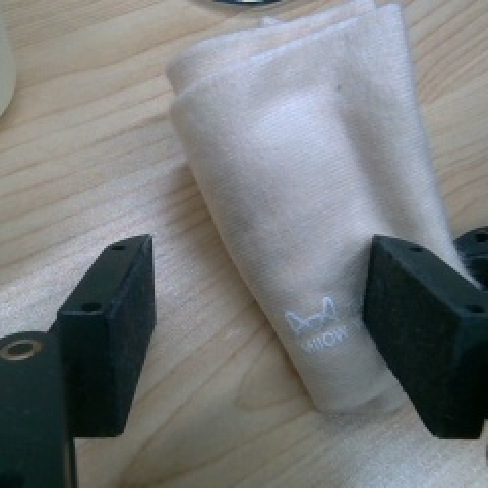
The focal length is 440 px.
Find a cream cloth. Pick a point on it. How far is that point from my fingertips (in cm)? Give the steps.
Where the fingertips would meet: at (257, 273), depth ≈ 11.4 cm
Cream cloth: at (295, 116), depth ≈ 9.8 cm
Ahead = object depth - fingertip depth = 9.8 - 11.4 = -1.6 cm
Right of the fingertips ≈ 0.7 cm
Down from the fingertips ≈ -3.6 cm
Total distance = sqrt(ahead^2 + right^2 + down^2) = sqrt((-1.6)^2 + 0.7^2 + (-3.6)^2) = 4.0 cm
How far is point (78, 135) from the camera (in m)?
0.132
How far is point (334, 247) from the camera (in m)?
0.101
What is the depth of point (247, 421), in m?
0.105
